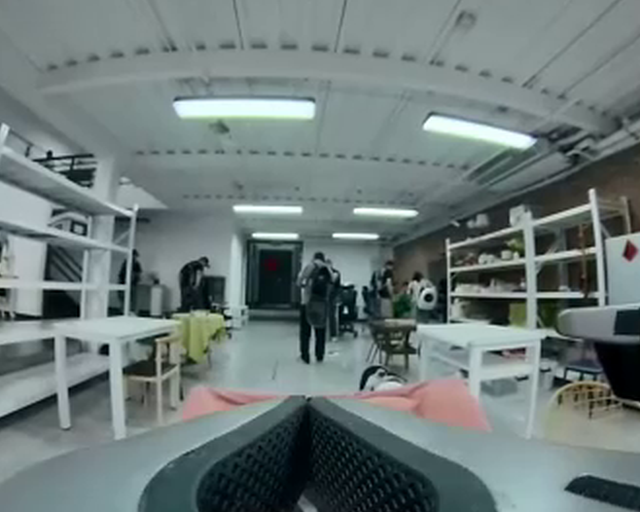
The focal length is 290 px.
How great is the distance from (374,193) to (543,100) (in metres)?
3.391

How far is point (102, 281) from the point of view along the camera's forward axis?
3.099m

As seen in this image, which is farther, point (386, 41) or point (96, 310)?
point (96, 310)

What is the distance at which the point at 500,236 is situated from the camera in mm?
3958

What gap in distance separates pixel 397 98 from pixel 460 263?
3.282 m

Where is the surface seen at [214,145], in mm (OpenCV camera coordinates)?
(-1380, -1478, 3624)

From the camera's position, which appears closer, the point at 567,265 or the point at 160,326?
the point at 160,326

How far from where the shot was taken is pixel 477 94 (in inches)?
87.49

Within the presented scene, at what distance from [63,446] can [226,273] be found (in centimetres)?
436.9

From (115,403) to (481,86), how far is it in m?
3.715

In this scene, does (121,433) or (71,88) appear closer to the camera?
(121,433)

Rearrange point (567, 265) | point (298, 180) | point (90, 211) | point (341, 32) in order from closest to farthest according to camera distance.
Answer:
point (341, 32)
point (90, 211)
point (567, 265)
point (298, 180)

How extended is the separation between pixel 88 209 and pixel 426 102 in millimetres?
3830

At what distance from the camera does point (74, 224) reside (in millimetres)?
2290

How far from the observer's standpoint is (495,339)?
170.6 centimetres

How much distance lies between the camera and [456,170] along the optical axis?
14.033 feet

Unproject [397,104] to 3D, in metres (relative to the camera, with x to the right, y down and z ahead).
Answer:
(0.806, -1.544, 2.784)

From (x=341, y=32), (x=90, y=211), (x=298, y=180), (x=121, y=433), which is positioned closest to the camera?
(x=121, y=433)

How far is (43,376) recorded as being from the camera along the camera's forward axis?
74.04 inches

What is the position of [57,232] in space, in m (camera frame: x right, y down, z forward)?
(-2.112, -0.188, 1.876)

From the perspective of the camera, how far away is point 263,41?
1.962 meters

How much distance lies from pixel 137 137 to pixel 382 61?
308.2 cm

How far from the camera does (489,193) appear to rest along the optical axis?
4.802 meters
